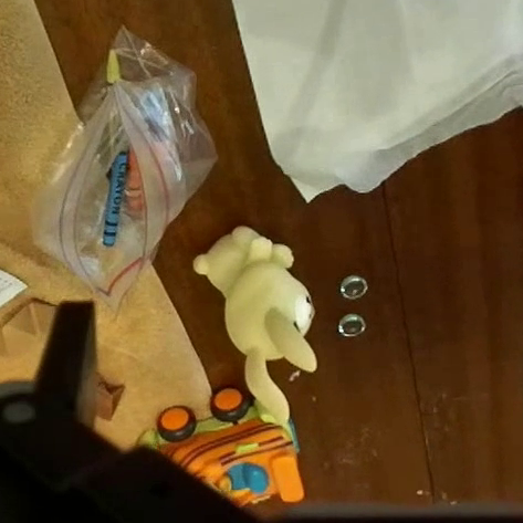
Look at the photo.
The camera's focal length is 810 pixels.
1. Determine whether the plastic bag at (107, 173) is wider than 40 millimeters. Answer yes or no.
yes
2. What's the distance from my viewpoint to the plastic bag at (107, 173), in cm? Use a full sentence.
The plastic bag at (107, 173) is at a depth of 46.0 centimeters.
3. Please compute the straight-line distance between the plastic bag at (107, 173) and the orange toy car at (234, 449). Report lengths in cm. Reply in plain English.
Straight-line distance, the plastic bag at (107, 173) to the orange toy car at (234, 449): 25.5 centimeters.
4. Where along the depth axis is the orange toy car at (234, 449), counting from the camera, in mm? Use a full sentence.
From the lens, the orange toy car at (234, 449) is about 599 millimeters away.
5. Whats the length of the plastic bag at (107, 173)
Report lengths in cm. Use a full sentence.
Along its longest axis, the plastic bag at (107, 173) measures 13.6 centimeters.
